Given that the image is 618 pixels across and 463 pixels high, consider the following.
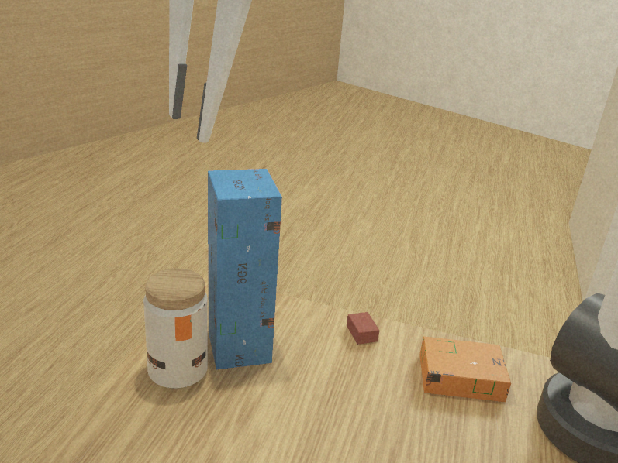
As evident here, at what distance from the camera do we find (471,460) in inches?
23.43

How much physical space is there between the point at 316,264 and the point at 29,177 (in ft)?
4.54

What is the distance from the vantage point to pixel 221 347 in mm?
667

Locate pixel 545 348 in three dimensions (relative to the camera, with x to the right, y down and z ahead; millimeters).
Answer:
(728, 359, 1888)

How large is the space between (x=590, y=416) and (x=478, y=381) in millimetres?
113

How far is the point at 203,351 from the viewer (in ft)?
2.12

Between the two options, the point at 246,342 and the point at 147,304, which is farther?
the point at 246,342

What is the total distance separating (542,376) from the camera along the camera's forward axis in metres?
0.71

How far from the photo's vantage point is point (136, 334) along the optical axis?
1.79 meters

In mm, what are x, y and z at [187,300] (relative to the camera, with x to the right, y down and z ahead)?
(-119, 67, 599)

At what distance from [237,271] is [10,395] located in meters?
1.20

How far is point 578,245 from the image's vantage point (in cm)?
238.7

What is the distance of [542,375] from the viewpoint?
2.349 ft

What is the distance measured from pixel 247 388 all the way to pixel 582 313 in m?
0.35

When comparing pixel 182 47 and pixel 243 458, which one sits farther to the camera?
pixel 243 458

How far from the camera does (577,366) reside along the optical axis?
0.59 metres

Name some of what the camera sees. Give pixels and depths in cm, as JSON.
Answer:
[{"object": "block", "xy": [362, 327], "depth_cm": 74.0}, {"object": "box", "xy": [464, 369], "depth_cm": 67.0}, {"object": "jar", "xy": [176, 327], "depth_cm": 60.7}]

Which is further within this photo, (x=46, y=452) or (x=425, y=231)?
(x=425, y=231)
